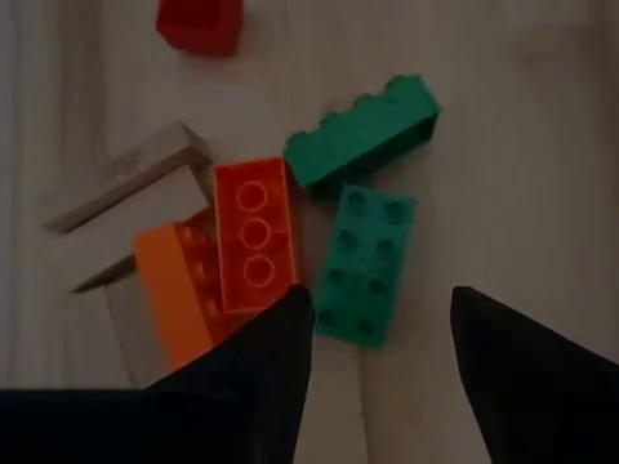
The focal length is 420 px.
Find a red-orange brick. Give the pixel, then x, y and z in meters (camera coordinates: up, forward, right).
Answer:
(250, 232), at (0.000, 0.180, -0.024)

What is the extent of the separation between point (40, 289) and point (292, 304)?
17.9cm

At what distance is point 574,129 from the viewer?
183mm

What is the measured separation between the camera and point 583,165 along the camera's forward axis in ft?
0.588

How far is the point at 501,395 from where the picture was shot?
0.076 metres

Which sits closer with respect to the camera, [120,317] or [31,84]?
[120,317]

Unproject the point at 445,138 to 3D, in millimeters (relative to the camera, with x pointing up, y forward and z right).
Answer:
(44, 193, 65)

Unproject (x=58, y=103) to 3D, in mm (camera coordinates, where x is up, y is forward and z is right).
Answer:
(68, 232, -131)

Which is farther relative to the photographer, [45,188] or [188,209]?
[45,188]

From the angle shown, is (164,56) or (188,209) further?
(164,56)

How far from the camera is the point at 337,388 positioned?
0.602 feet

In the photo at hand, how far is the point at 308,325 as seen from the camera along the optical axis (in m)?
0.092

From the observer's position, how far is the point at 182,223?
0.626 ft

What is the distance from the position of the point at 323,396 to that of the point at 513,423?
123 mm

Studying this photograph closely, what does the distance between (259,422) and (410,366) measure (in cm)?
13.3

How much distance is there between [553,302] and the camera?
0.173 metres

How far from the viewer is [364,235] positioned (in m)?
0.171

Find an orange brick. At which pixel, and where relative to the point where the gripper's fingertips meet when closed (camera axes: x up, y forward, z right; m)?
(173, 290), offset (-0.003, 0.063, -0.074)

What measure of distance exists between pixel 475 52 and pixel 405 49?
3.4cm
